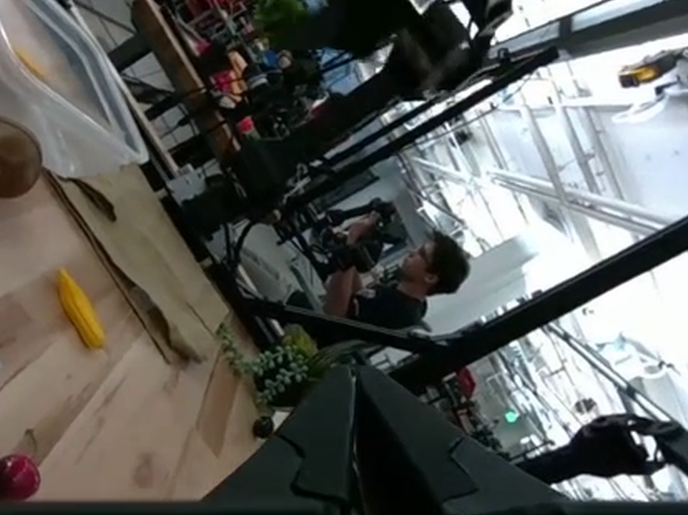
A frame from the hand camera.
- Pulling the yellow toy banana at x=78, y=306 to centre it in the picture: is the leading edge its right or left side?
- Right
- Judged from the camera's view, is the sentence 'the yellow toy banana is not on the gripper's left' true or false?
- False
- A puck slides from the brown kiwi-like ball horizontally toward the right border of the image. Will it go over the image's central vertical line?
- Yes
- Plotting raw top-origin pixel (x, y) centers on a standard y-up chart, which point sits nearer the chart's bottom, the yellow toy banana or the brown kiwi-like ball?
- The brown kiwi-like ball
